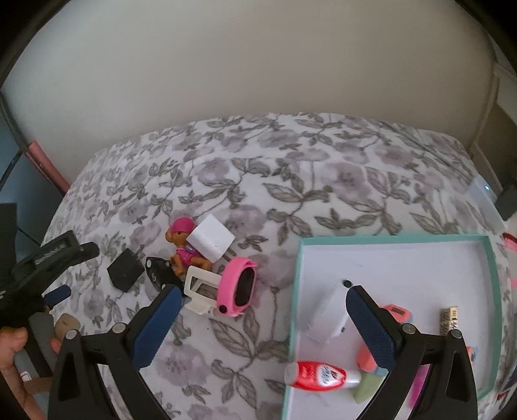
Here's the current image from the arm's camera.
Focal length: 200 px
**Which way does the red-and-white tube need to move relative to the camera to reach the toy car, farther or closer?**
Farther.

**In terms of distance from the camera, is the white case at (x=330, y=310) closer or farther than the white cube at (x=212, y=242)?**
Closer.

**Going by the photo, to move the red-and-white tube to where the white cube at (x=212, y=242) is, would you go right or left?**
Left.

